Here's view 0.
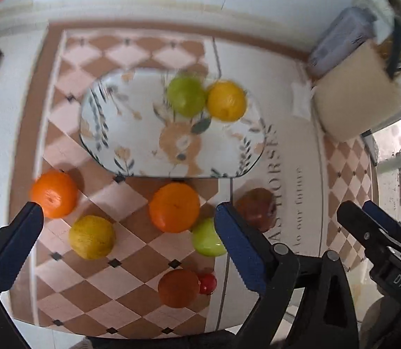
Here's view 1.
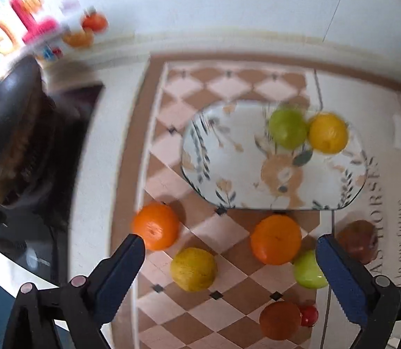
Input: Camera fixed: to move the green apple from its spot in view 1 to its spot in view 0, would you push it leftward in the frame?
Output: yes
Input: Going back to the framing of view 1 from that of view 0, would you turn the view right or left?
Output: left
